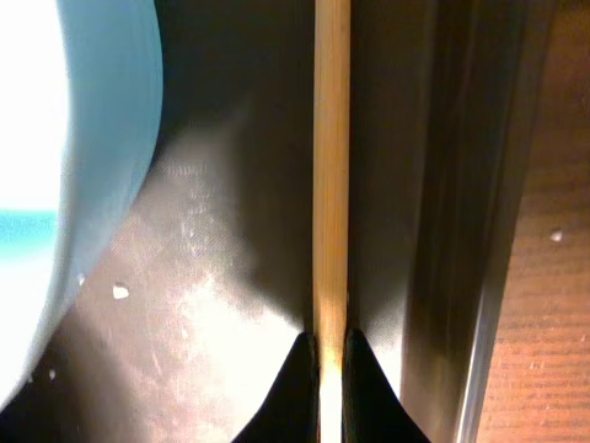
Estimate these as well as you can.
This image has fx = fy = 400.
Query: What's the straight distance from the surface at (268, 202) over to the surface at (342, 261), in centimeters? Answer in a sentence.
Result: Going straight from the surface at (268, 202) to the surface at (342, 261) covers 2.1 cm.
Query: Does the surface at (401, 235) or the surface at (192, 416) sit farther from the camera? Answer in a sentence.
Result: Given the surface at (401, 235) and the surface at (192, 416), the farther one from the lens is the surface at (192, 416).
Query: Quick one: depth of the surface at (478, 266), in centimeters? Answer in a sentence.
Result: From the lens, the surface at (478, 266) is about 9.0 cm away.
Query: Any idea how far the surface at (339, 41) is from the surface at (540, 246), in centimeters? Answer in a sentence.
Result: As the crow flies, the surface at (339, 41) to the surface at (540, 246) is 6.3 cm.
